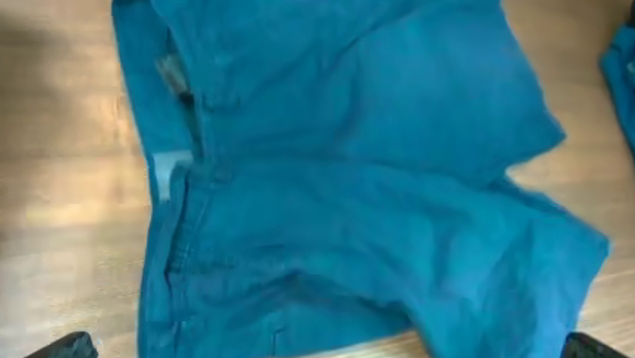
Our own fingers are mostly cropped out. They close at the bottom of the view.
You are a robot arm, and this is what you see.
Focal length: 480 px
remaining gripper advance to the fabric at (336, 97) (inches): 14.5
